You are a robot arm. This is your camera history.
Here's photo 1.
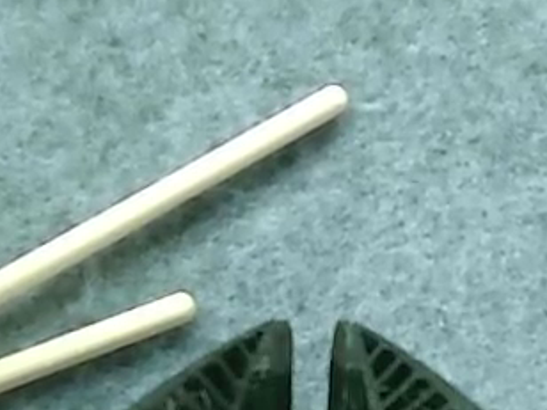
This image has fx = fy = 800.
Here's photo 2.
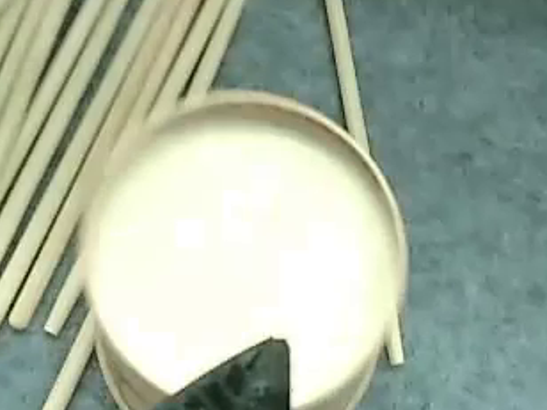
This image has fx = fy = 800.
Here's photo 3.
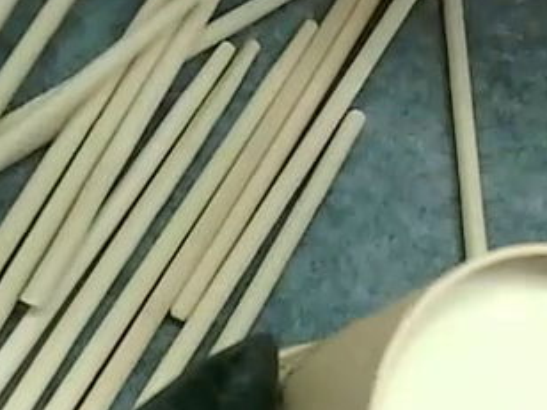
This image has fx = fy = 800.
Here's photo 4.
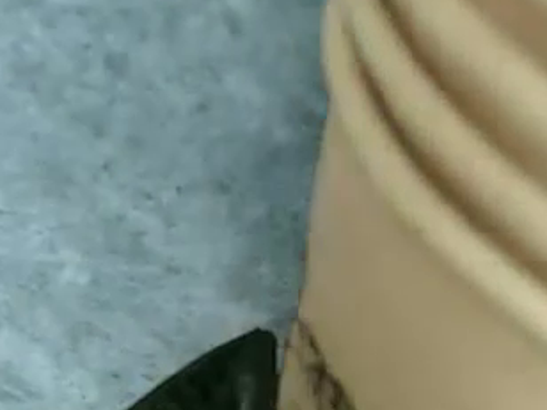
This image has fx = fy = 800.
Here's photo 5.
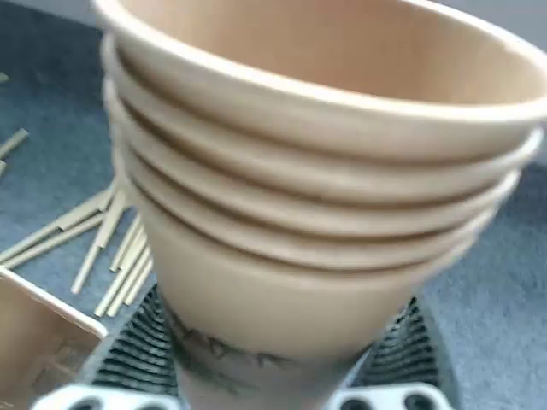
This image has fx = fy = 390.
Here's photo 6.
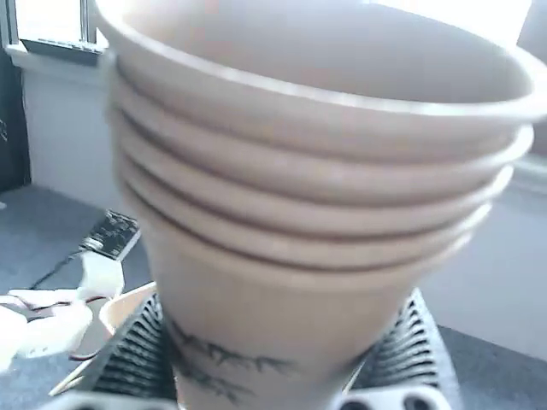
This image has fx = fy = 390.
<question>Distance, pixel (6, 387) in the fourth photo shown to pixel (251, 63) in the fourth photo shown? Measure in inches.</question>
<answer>Roughly 3.7 in in a straight line.</answer>
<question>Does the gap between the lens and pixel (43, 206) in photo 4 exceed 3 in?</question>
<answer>yep</answer>
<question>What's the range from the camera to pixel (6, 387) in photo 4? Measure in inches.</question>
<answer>Maybe 6.7 in.</answer>
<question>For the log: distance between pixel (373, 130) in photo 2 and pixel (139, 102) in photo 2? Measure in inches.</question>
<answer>About 3.1 in, straight-line.</answer>
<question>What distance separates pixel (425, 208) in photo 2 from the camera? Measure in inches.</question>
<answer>10.6 in, roughly.</answer>
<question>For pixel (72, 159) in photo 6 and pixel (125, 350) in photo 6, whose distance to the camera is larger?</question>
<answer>Looks like pixel (72, 159) in photo 6.</answer>
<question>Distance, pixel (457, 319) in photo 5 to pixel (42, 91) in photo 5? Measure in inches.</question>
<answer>20.7 in or so.</answer>
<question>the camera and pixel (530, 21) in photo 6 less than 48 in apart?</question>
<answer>yep</answer>
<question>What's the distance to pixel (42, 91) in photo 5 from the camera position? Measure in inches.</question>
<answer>Its depth is about 17.7 in.</answer>
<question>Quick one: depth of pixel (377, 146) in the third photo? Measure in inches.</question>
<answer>Close to 8.3 in.</answer>
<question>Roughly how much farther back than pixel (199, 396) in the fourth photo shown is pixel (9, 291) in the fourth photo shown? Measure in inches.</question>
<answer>Estimated 1.6 in.</answer>
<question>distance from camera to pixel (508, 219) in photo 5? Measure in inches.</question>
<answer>Roughly 19.0 in from the viewpoint.</answer>
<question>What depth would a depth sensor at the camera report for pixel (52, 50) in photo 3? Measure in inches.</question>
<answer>Estimated at 8.3 in.</answer>
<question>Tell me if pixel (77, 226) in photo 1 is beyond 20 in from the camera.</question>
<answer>nope</answer>
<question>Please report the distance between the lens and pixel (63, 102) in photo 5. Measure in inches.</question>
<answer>The camera is 17.6 in from pixel (63, 102) in photo 5.</answer>
